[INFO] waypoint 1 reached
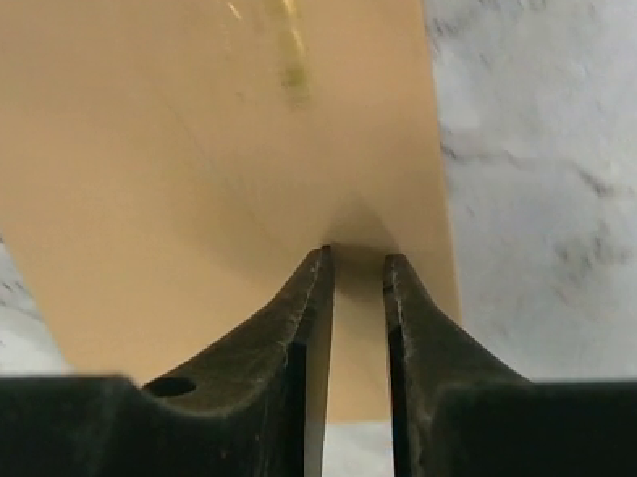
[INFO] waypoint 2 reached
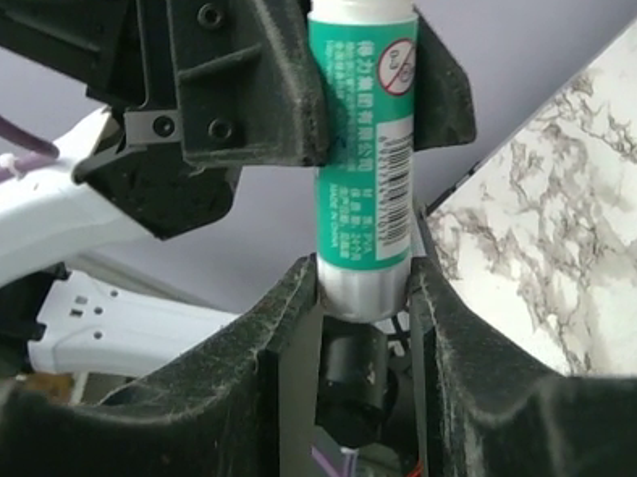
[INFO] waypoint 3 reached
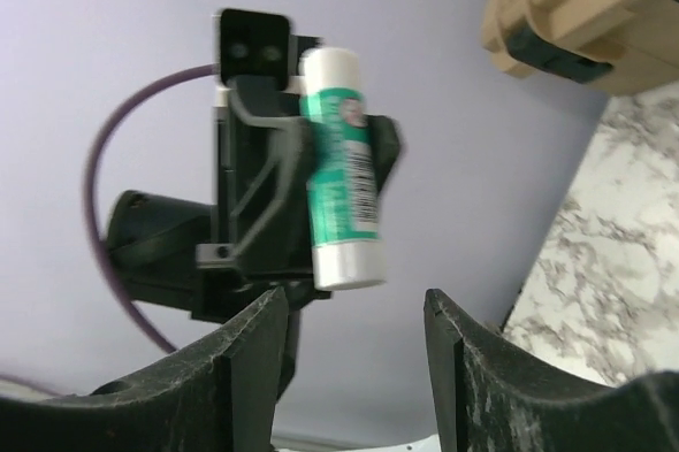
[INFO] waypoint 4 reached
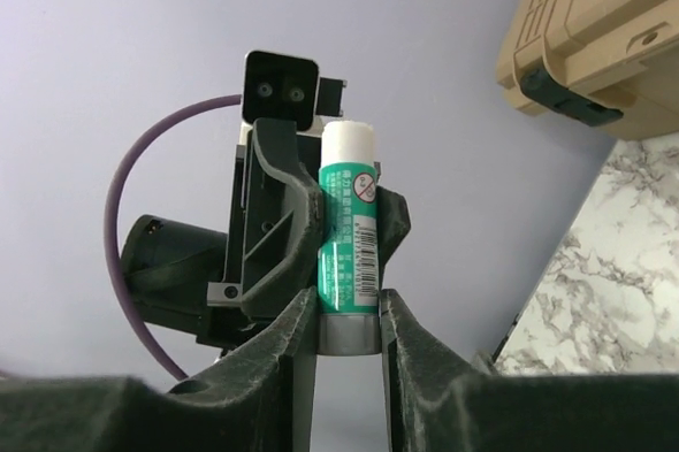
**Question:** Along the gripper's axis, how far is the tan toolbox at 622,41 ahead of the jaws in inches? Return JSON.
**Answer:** {"answer_in": 11.4}

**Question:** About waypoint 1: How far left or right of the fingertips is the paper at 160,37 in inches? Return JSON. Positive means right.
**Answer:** {"right_in": -1.6}

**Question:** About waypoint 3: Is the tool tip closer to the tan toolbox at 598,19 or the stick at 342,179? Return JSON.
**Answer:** {"answer": "stick"}

